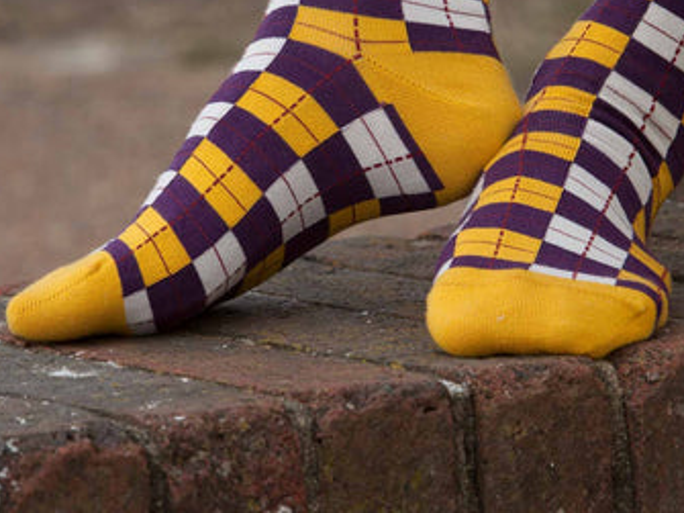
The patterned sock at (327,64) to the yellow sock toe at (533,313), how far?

150 millimeters.

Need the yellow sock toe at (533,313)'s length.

89 millimeters.

